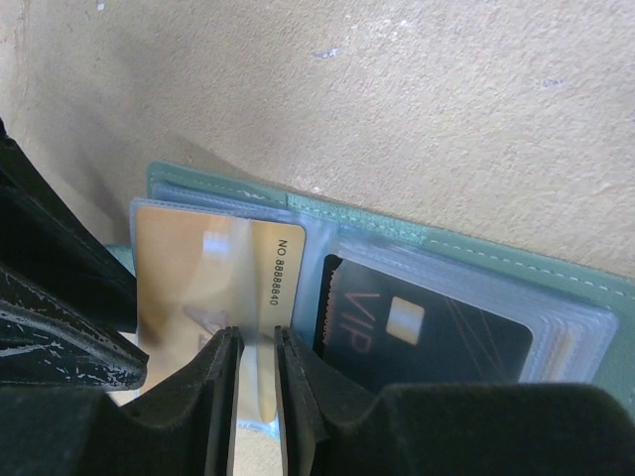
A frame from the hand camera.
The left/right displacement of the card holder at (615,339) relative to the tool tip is 8 cm right.
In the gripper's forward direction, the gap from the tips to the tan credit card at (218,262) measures 2 cm.
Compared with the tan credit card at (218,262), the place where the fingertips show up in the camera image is lower.
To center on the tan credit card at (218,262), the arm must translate left.
